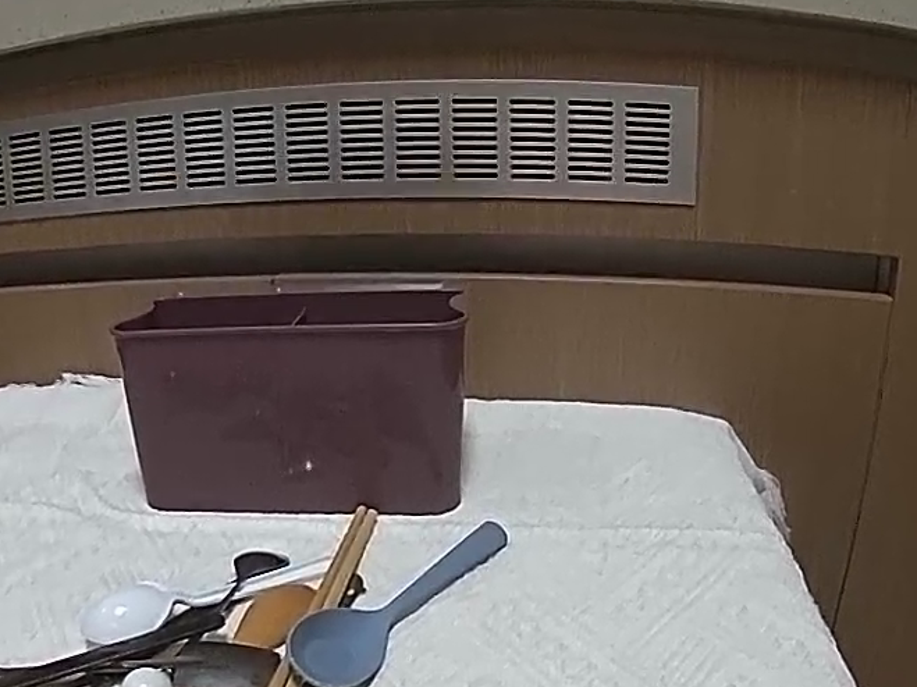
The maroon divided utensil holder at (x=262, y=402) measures 180 mm across.
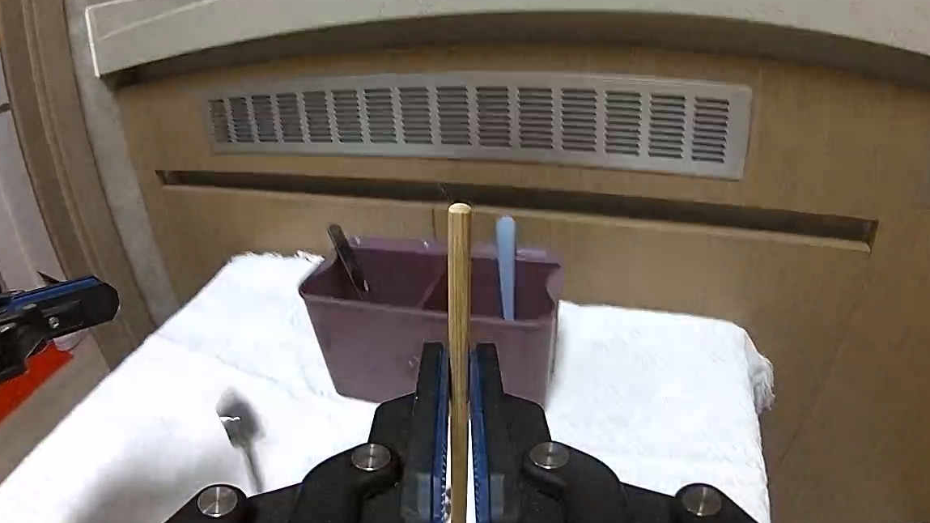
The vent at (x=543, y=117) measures 79 mm across.
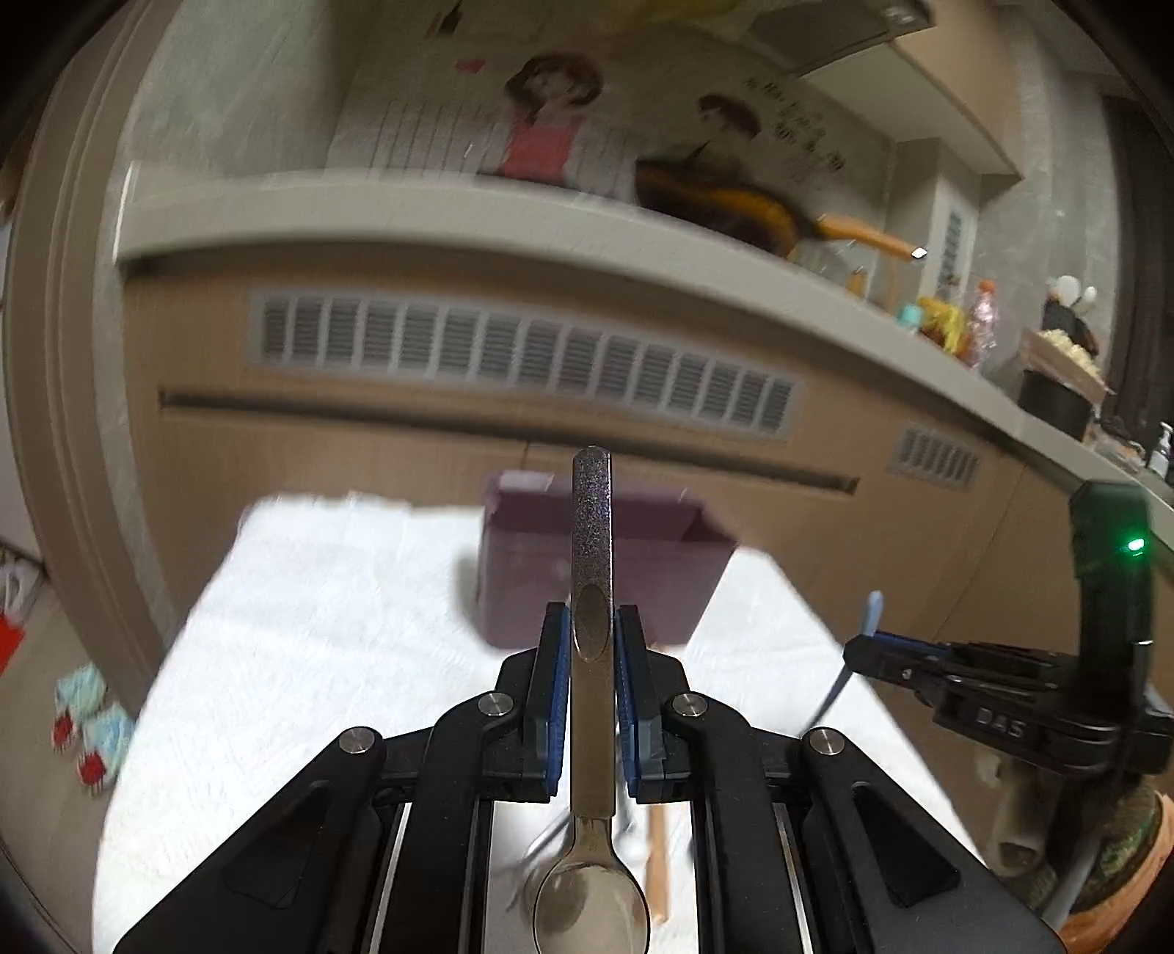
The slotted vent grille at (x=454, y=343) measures 69 mm across.
